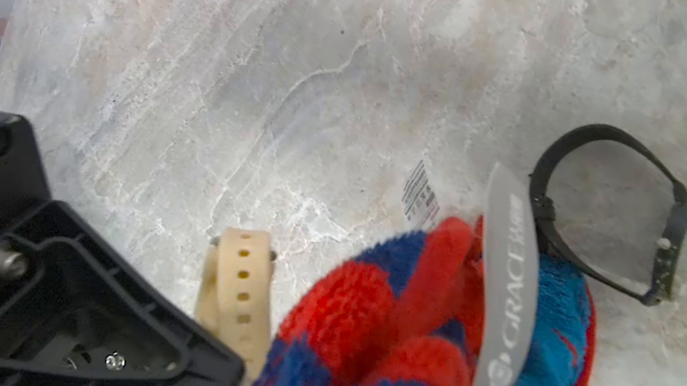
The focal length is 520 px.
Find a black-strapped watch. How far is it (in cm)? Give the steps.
Position in the image: (594, 133)
Edges: (534, 166), (683, 243)
Apparent size = sqrt((683 - 534)^2 + (243 - 166)^2) = 168 px
Real size: about 7.5 cm
Depth = focal length * real size / apparent size = 520 * 7.5 / 168 = 23.2 cm
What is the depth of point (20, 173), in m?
0.146
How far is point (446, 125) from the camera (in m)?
0.287
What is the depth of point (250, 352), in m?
0.131
